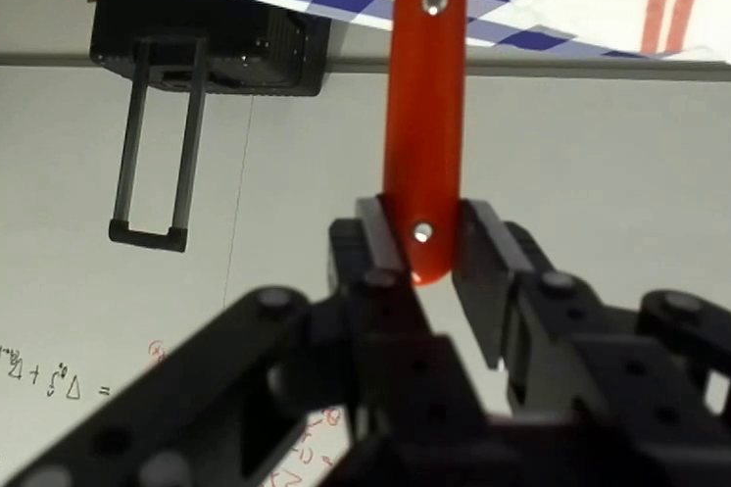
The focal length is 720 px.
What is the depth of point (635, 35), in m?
0.44
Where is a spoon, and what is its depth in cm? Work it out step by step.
Pixel: (426, 78)
Edges: (390, 47), (464, 50)
Size in pixels = sqrt((464 - 390)^2 + (50 - 47)^2) = 74 px
Actual size ≈ 1.6 cm
Distance from the camera = focal length * actual size / size in pixels = 720 * 1.6 / 74 = 15.6 cm
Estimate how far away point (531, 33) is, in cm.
54.3
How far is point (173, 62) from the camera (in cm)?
130.2
